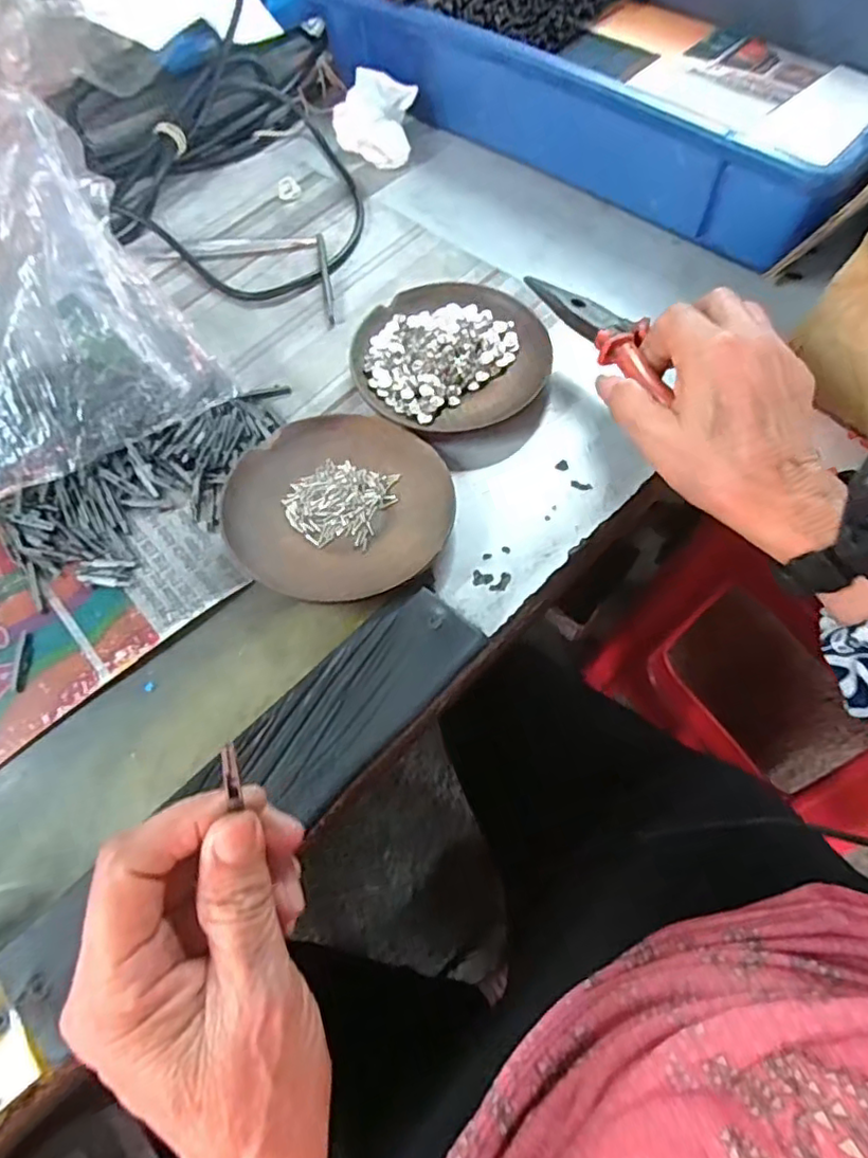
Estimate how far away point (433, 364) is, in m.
0.380
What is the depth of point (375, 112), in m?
0.462
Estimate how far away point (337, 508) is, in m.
0.324
